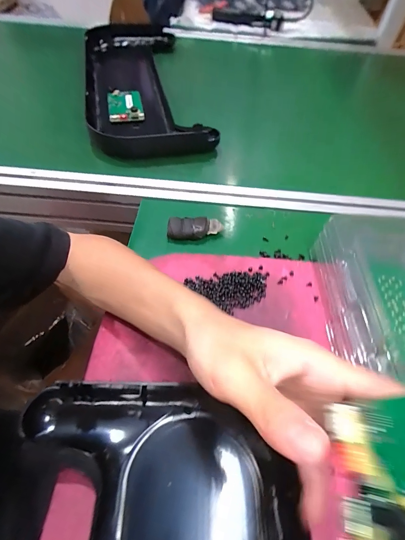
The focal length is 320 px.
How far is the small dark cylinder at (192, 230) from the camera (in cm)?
41.7
